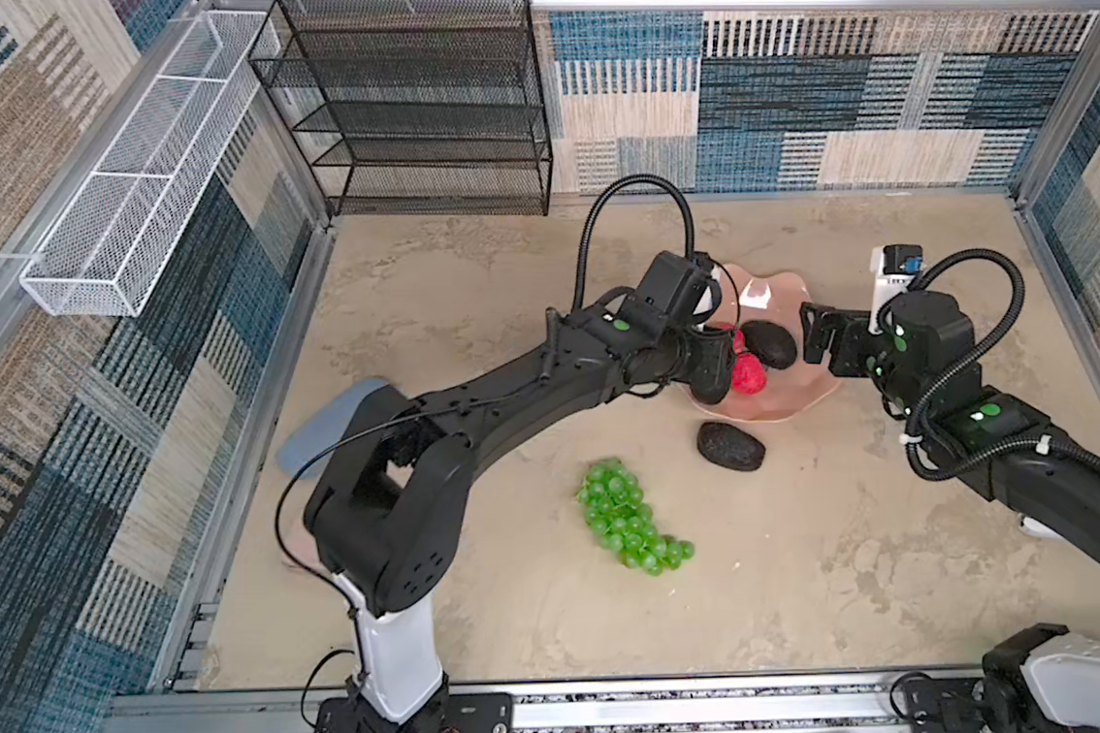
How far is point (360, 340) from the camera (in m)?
1.062
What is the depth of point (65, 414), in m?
0.723
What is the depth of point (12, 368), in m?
0.663
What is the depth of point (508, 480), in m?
0.939
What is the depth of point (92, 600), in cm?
75.5
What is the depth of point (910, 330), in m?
0.640
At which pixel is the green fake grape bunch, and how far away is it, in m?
(616, 510), 0.870 m
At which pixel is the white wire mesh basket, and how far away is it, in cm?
(102, 248), 72.0 cm
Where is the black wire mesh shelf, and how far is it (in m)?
(383, 101), 1.117 m
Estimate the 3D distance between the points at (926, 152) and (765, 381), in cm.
52.1
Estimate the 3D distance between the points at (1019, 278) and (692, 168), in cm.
66.2
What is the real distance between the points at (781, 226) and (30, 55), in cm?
95.2
